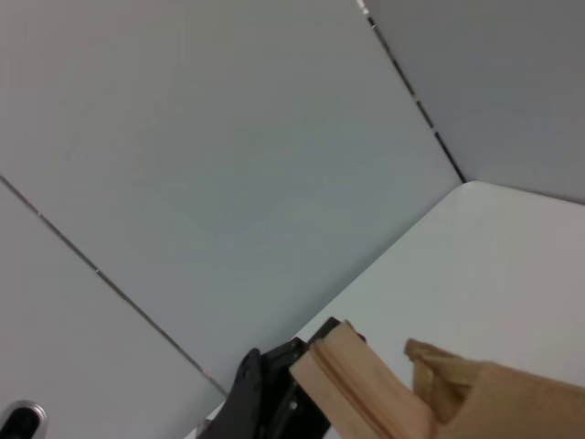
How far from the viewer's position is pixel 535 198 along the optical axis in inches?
22.97

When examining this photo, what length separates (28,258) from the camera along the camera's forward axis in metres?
0.57

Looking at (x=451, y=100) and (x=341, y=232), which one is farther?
(x=341, y=232)

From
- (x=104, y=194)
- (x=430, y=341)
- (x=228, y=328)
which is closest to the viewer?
(x=430, y=341)

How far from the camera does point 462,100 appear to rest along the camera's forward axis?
0.57 m

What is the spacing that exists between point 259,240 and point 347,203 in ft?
0.38

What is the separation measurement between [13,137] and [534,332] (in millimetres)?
506

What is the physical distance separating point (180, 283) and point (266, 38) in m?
0.28

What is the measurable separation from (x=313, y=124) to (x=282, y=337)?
0.26 metres

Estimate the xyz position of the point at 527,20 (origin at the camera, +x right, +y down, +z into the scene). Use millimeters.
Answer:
(173, -152, 423)

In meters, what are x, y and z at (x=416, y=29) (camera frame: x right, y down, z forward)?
(0.115, -0.188, 0.548)

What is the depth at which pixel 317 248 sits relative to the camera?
66.8cm

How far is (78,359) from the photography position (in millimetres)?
620

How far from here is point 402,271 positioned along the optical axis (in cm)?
62.6

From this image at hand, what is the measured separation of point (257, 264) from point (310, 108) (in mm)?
191

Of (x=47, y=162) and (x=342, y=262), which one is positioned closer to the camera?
(x=47, y=162)

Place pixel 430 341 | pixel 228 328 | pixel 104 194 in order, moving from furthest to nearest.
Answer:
pixel 228 328 > pixel 104 194 > pixel 430 341

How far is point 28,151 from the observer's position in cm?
54.8

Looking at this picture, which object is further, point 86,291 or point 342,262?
point 342,262

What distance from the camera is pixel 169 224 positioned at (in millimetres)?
610

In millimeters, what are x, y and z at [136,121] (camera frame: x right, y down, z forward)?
(-166, -102, 571)

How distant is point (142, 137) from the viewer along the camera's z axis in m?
0.58

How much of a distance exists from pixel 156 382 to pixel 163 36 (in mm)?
389
